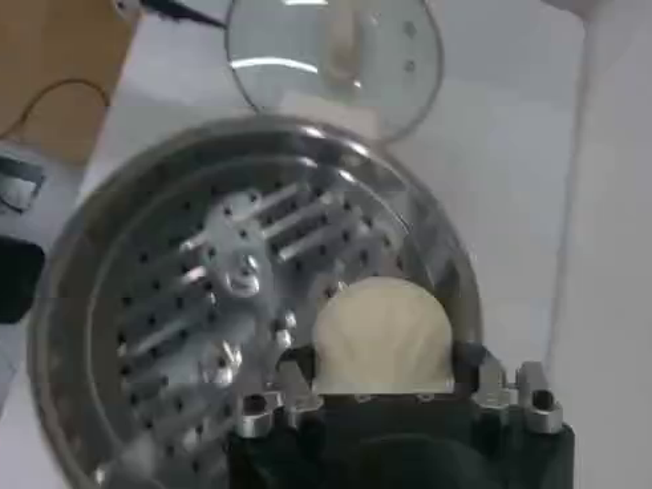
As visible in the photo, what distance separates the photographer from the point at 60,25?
1320mm

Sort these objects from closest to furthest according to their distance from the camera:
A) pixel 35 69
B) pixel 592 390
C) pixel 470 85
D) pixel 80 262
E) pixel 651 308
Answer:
pixel 80 262 < pixel 651 308 < pixel 592 390 < pixel 470 85 < pixel 35 69

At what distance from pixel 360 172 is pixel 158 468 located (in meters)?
0.27

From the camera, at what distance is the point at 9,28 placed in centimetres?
130.5

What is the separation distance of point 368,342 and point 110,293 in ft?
0.83

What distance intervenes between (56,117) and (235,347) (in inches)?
47.96

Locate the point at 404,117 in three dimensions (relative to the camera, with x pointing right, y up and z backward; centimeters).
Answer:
(10.2, 16.4, -55.6)

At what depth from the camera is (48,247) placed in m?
0.97

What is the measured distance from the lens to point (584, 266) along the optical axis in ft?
1.65

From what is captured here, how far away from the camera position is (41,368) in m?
0.28

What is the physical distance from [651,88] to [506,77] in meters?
0.18

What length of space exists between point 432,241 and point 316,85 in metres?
0.32

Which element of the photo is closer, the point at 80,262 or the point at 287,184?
the point at 80,262

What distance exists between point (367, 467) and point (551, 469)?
5.0 centimetres

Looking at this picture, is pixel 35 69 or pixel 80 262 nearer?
pixel 80 262

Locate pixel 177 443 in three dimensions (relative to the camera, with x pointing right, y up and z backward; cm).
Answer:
(-11.3, -15.1, -33.7)

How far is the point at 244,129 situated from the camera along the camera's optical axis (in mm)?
312

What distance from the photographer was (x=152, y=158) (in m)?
0.30

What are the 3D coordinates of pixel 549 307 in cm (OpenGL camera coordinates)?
(28.9, -8.1, -53.5)

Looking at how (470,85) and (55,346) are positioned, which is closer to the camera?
(55,346)

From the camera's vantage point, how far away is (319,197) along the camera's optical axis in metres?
0.38

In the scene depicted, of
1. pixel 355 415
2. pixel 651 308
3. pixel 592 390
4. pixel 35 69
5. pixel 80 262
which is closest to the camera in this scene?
pixel 355 415

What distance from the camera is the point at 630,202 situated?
1.484ft
